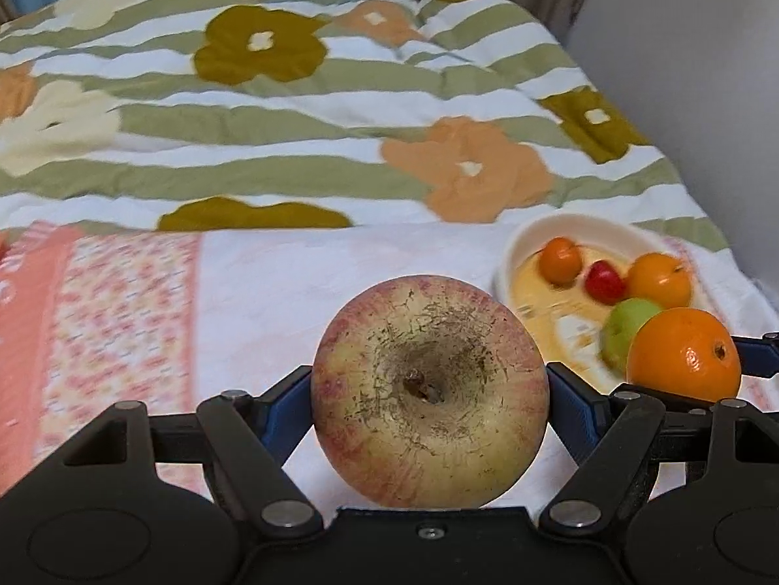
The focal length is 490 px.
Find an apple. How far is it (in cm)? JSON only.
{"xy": [427, 382], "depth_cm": 12.4}
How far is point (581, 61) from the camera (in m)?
1.413
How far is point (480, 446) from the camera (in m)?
0.117
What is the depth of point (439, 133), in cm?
82.4
